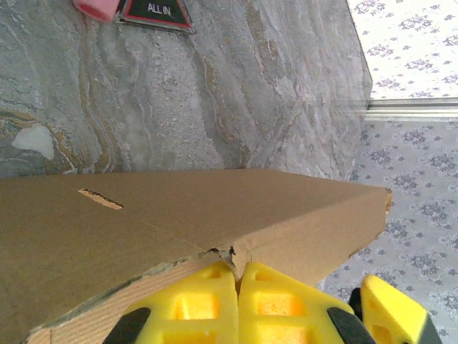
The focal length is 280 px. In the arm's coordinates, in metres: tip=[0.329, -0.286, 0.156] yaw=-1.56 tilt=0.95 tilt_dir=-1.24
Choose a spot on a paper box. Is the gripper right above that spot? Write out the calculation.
Paper box: pixel (91, 243)
Going straight down, the gripper lands at: (61, 203)
Gap right in the image ≈ -0.030 m, after correcting for the viewing angle (in raw pixels, the point is right of the landing spot)
Gap up in the image ≈ 0.013 m, after correcting for the viewing angle (in raw pixels, the point is below the landing spot)
Image right, in the arm's axes = (cos(yaw), sin(yaw)) = (cos(-1.56), sin(-1.56)) = (0.011, -1.000)
Image up, in the arm's axes = (-sin(yaw), cos(yaw)) = (1.000, 0.011)
Move = gap right × image right + gap up × image up = -0.030 × (0.011, -1.000) + 0.013 × (1.000, 0.011) = (0.013, 0.030) m
Goal = tip + move = (0.329, -0.286) + (0.013, 0.030) = (0.342, -0.256) m
Length of the move = √(0.013² + 0.030²) = 0.033 m
Lined up (within 0.02 m)? 0.033 ≥ 0.02, so no
